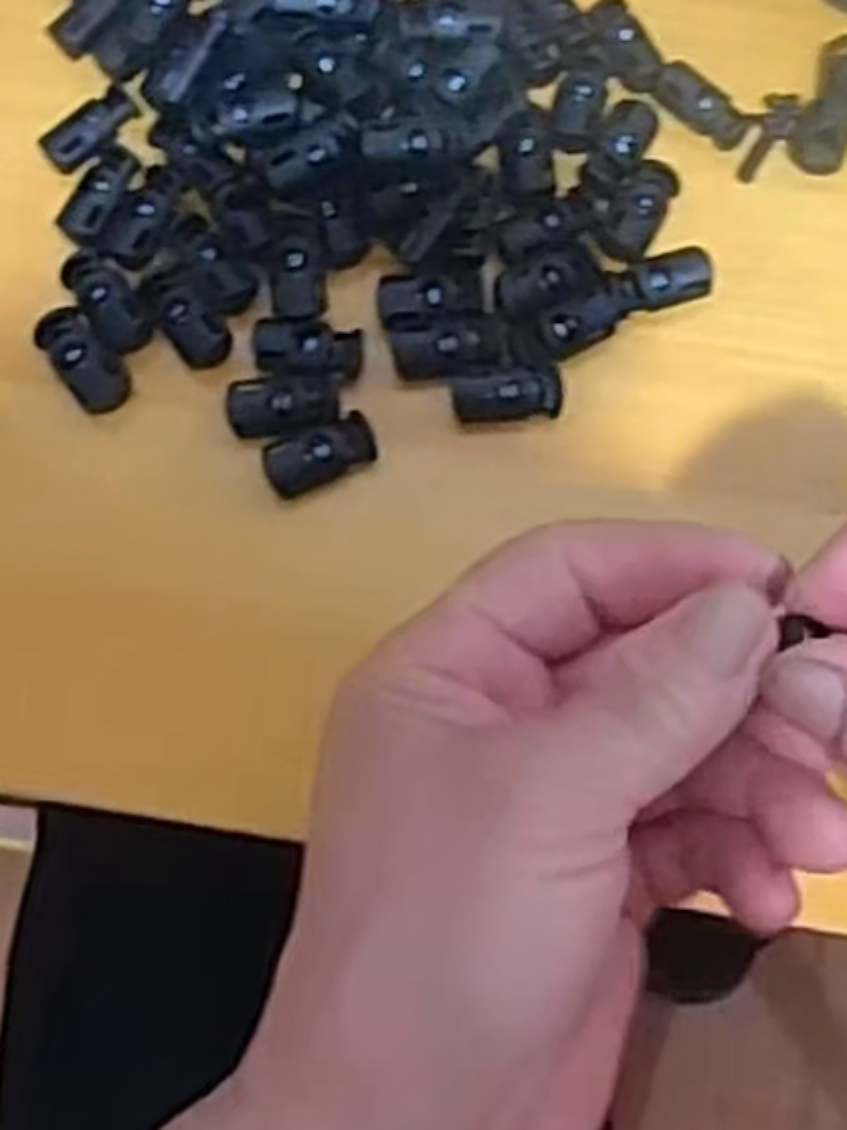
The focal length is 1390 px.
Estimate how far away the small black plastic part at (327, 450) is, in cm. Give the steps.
Opposite edges: (265, 478), (375, 436)
Actual span: about 2.8 cm
Span in the image = sqrt((375 - 265)^2 + (478 - 436)^2) = 118 px
Distance from the camera = focal length * actual span / span in the image = 1390 * 2.8 / 118 = 33.0 cm
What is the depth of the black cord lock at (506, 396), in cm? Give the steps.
Opposite edges: (450, 403), (563, 387)
Actual span: about 2.8 cm
Span in the image = sqrt((563 - 450)^2 + (403 - 387)^2) = 114 px
Distance from the camera = focal length * actual span / span in the image = 1390 * 2.8 / 114 = 34.1 cm
